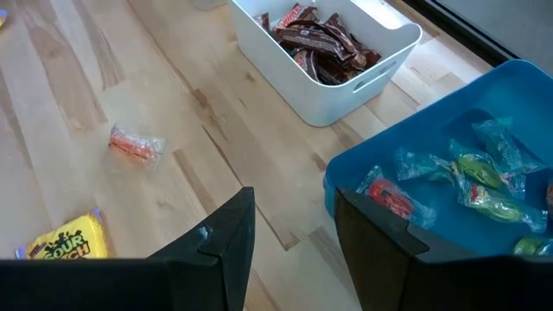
**How far to the left or right of where the gripper is pointing is the white bin at pixel (x=321, y=102)?**
right 1.3 inches

**Whether the blue plastic bin at pixel (x=511, y=92) is to the gripper's right. (Y/N)**
Y

**Would moving the gripper 20 inches in its pointing direction leave it still before the blue plastic bin at pixel (x=511, y=92)? (Y/N)**
N

**What is the remaining forward travel for the fingers to reach the white bin at pixel (x=321, y=102)?**
7.0 inches

**In the gripper's camera frame: up or down to point at the blue plastic bin at pixel (x=511, y=92)?**
up

